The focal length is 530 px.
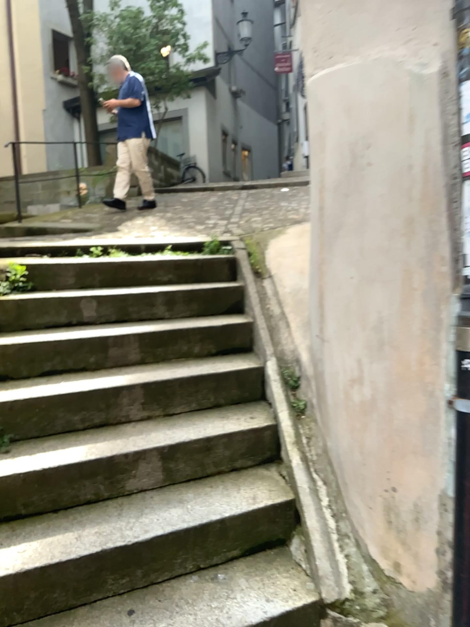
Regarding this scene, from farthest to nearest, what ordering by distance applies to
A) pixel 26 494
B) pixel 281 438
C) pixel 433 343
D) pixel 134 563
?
1. pixel 281 438
2. pixel 26 494
3. pixel 134 563
4. pixel 433 343

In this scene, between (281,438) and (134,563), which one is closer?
(134,563)

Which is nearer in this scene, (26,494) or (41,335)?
(26,494)

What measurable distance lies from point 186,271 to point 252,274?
441mm

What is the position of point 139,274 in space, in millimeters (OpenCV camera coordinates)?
(-610, -208, 3402)

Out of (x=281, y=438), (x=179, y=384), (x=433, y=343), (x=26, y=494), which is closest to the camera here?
(x=433, y=343)

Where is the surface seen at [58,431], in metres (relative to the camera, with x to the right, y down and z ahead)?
(-0.75, 0.53, 2.26)

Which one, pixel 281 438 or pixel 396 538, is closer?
pixel 396 538

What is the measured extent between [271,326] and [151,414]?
860mm

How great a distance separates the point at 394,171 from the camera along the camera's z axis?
66.5 inches

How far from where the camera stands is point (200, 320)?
9.77ft

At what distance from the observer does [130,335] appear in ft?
9.09

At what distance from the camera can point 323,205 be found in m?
1.89

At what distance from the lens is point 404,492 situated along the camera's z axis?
165cm

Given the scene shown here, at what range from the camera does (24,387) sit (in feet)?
7.71

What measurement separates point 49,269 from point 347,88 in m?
2.20

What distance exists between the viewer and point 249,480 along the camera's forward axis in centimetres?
218

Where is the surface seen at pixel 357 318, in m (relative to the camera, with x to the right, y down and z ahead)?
(0.42, 0.04, 1.78)

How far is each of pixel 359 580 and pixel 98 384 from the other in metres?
1.32

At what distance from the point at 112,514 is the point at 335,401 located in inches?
35.7

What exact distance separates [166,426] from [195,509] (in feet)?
1.59

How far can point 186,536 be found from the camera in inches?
73.6

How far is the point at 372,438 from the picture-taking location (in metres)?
1.74
